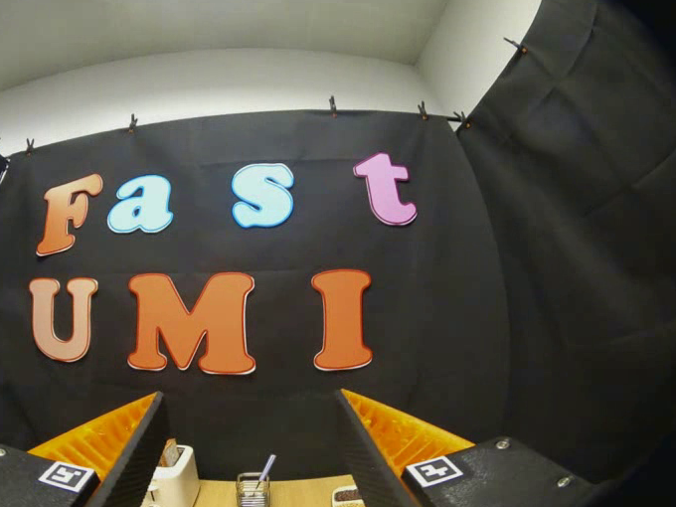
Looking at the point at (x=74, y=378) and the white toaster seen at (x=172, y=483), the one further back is the point at (x=74, y=378).
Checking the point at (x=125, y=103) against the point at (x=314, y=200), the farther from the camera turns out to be the point at (x=125, y=103).
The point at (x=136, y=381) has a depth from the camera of 67 cm.
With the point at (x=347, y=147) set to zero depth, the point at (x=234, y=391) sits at -35 cm.
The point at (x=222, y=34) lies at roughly 174 cm from the camera.
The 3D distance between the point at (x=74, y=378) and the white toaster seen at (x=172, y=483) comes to 51 cm.
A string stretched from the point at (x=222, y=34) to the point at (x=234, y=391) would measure 251 cm.
